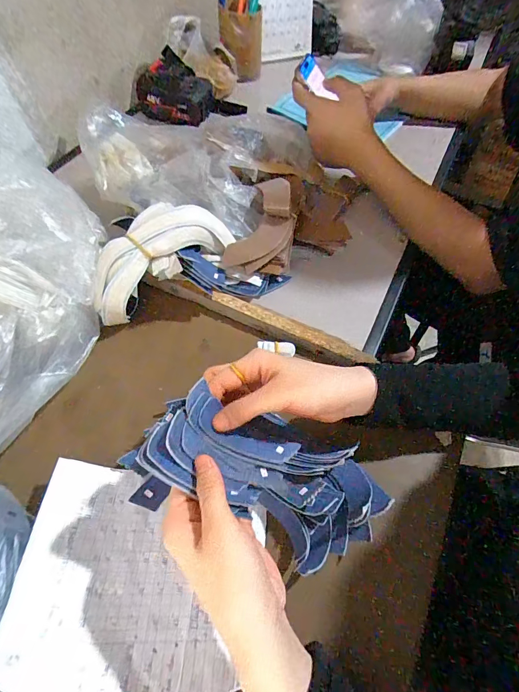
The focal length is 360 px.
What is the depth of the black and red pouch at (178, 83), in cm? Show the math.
Endpoints: (163, 49), (245, 113)
True size ≈ 18.0 cm
Size in the image = √((245 - 163)² + (113 - 49)²) = 104 px
Distance = focal length · true size / size in the image = 360 · 18.0 / 104 = 62.3 cm
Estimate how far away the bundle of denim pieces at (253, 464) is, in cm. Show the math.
Endpoints: (146, 432), (370, 533)
True size ≈ 21.0 cm
Size in the image = √((370 - 146)² + (533 - 432)²) = 246 px
Distance = focal length · true size / size in the image = 360 · 21.0 / 246 = 30.7 cm
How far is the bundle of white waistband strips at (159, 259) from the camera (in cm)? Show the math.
Endpoints: (94, 309), (218, 218)
True size ≈ 17.5 cm
Size in the image = √((218 - 94)² + (309 - 218)²) = 154 px
Distance = focal length · true size / size in the image = 360 · 17.5 / 154 = 40.9 cm
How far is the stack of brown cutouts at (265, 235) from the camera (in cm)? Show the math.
Endpoints: (269, 180), (251, 275)
True size ≈ 12.3 cm
Size in the image = √((269 - 251)² + (275 - 180)²) = 97 px
Distance = focal length · true size / size in the image = 360 · 12.3 / 97 = 45.6 cm
